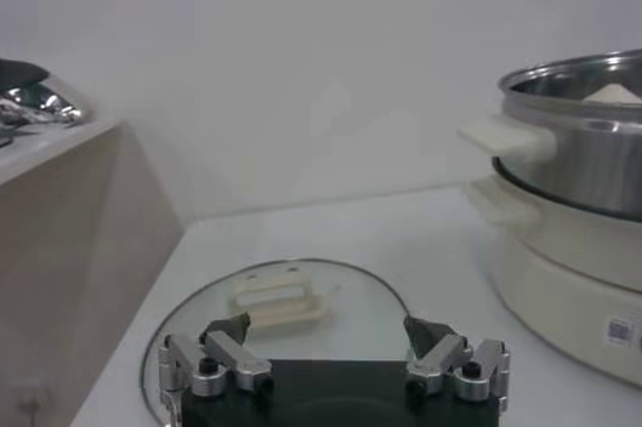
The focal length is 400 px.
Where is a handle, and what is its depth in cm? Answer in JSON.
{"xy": [518, 141], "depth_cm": 28.8}
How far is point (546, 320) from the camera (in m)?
0.347
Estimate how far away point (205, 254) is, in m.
0.607
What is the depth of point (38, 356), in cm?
87.3
